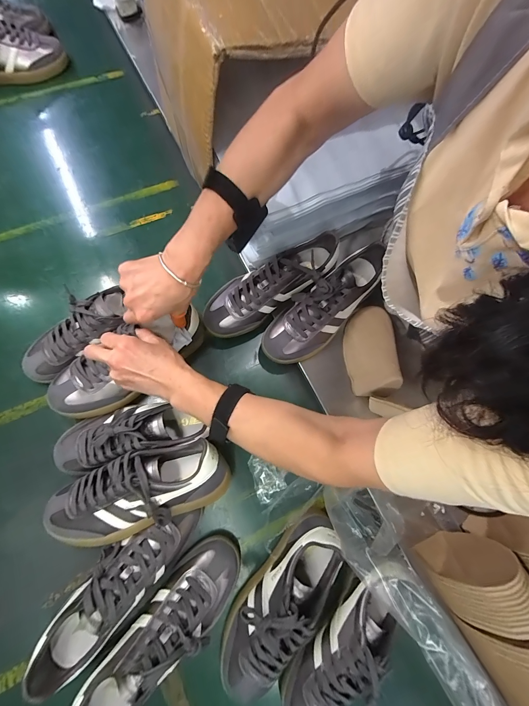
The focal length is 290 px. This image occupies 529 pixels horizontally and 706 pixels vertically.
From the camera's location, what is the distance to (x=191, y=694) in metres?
0.444

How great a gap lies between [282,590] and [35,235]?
0.747 metres

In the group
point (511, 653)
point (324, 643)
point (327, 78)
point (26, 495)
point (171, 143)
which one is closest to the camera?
point (327, 78)

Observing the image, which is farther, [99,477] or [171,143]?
[171,143]

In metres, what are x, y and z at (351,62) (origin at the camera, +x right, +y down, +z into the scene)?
(0.066, -0.222, 0.220)

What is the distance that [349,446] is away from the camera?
10.14 inches

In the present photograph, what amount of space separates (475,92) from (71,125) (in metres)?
0.797

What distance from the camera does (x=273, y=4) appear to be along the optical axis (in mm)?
397

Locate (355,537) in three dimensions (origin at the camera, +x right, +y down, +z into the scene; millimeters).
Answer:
(113, 230, 359)

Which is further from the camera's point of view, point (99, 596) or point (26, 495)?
point (26, 495)

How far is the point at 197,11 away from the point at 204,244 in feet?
0.816

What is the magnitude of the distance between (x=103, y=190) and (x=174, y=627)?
75.9 cm

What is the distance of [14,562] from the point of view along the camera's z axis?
0.445m

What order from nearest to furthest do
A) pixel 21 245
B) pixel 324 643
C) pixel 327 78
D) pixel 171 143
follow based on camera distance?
pixel 327 78 < pixel 324 643 < pixel 21 245 < pixel 171 143

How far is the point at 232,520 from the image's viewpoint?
0.465 metres

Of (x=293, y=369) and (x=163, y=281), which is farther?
(x=293, y=369)

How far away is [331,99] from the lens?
0.846 ft

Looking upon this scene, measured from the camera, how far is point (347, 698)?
368 millimetres

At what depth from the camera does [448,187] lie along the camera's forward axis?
0.217 metres

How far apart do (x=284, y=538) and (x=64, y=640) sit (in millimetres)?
321

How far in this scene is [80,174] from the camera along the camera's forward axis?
60.4cm

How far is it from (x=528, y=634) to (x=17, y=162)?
43.73 inches

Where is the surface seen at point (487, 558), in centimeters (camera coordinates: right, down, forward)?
(31.8, 29.4, 41.2)
